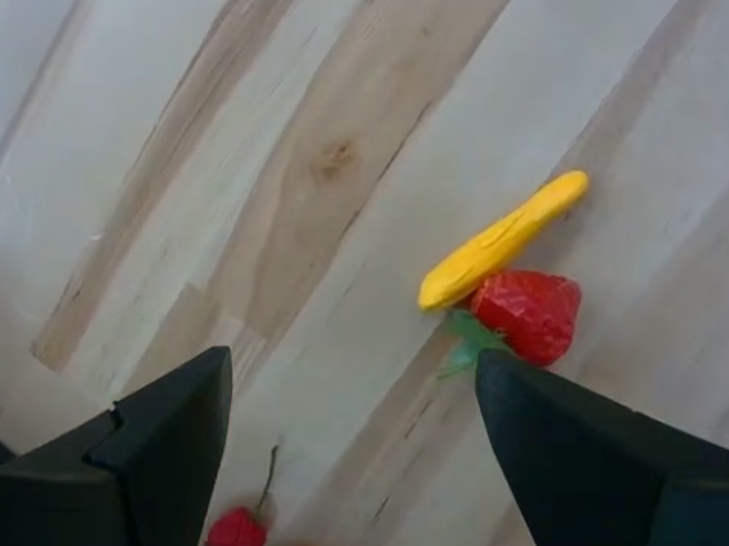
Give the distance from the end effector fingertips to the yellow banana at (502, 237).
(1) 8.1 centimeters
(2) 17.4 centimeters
(1)
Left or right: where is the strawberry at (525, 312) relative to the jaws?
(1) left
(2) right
(2)
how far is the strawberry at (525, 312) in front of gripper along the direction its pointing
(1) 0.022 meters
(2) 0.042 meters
(2)
